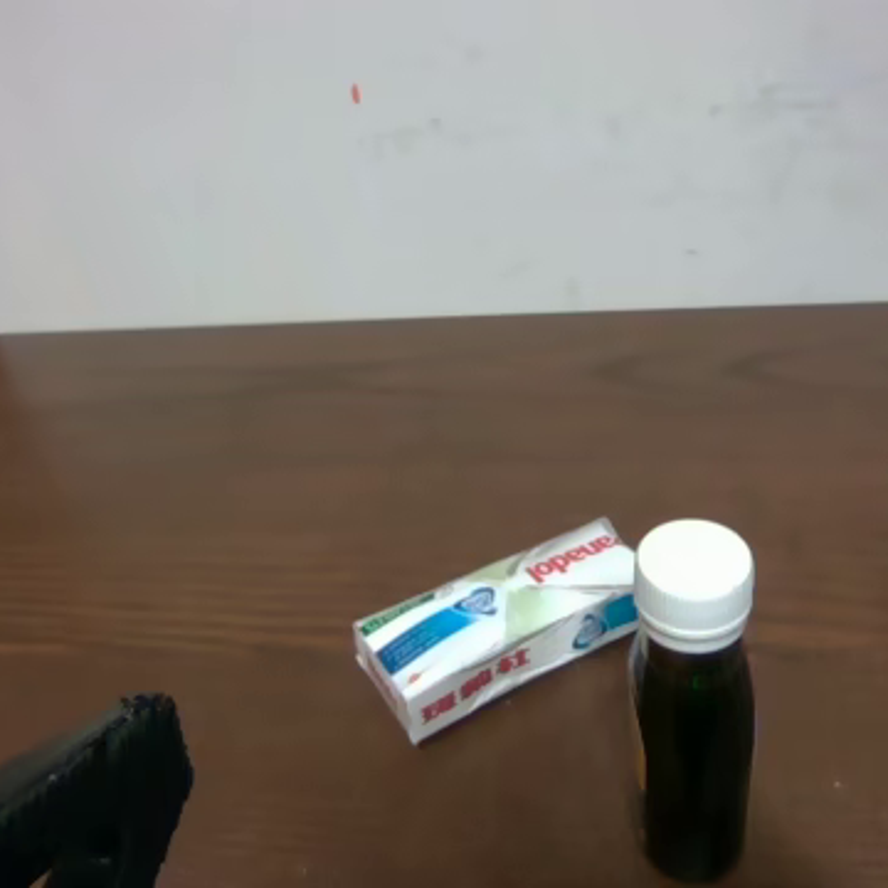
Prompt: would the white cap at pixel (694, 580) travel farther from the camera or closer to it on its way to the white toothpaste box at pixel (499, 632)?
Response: farther

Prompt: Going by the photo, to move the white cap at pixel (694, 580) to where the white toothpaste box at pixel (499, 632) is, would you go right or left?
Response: left

